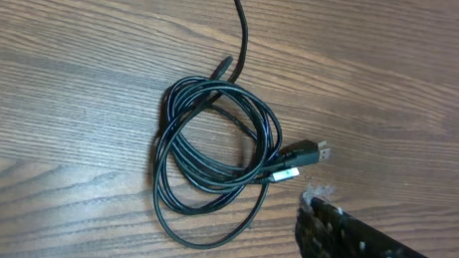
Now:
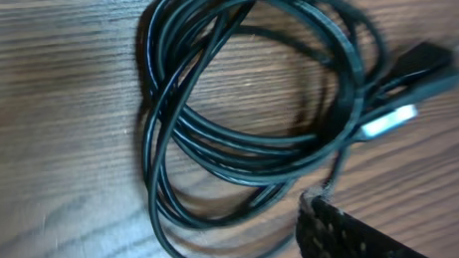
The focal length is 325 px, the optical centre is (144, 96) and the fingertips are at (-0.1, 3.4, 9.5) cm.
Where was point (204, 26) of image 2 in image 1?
[195, 98]
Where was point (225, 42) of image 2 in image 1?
[205, 109]
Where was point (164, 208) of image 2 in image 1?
[162, 194]
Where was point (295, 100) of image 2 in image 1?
[237, 154]
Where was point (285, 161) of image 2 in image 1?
[229, 179]
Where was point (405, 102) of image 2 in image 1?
[292, 163]
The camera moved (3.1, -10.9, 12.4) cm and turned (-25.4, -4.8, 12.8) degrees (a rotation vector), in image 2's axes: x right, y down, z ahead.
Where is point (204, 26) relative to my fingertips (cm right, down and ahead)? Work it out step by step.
In image 1: (195, 98)
Lens distortion: small
Without the rotation = (195, 98) rotated by (25.4, 4.8, -12.8) degrees = (212, -73)
Parallax in y = -73 - 26 = -99 px
Pixels from centre = -73 - 96 = -169 px
Depth = (focal length * move down - pixels from centre * move ahead) / parallax = (325 * (-10.9) - (-169) * 12.4) / (-99) = (-3542.5 - (-2095.6)) / (-99) = -1446.9 / (-99) = 14.6 cm
Right of the camera = (x - centre x) * depth / focal length = (204 - 144) * 14.6 / 325 = 2.7 cm
Down from the camera = (y - centre y) * depth / focal length = (26 - 96) * 14.6 / 325 = -3.1 cm
Offset = (right, down, depth) - fingertips = (2.7, -3.1, 14.6) - (-0.1, 3.4, 9.5) = (2.8, -6.5, 5.1) cm
Would the fingertips close on that exact spot? no
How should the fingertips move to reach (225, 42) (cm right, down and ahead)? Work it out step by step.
In image 1: (205, 109)
Lens distortion: small
Without the rotation = (205, 109) rotated by (25.4, 4.8, -12.8) degrees = (225, -63)
Parallax in y = -63 - 42 = -105 px
Pixels from centre = -63 - 96 = -159 px
Depth = (focal length * move down - pixels from centre * move ahead) / parallax = (325 * (-10.9) - (-159) * 12.4) / (-105) = (-3542.5 - (-1971.6)) / (-105) = -1570.9 / (-105) = 15.0 cm
Right of the camera = (x - centre x) * depth / focal length = (225 - 144) * 15.0 / 325 = 3.7 cm
Down from the camera = (y - centre y) * depth / focal length = (42 - 96) * 15.0 / 325 = -2.5 cm
Offset = (right, down, depth) - fingertips = (3.7, -2.5, 15.0) - (-0.1, 3.4, 9.5) = (3.8, -5.9, 5.5) cm
Would the fingertips close on that exact spot? no
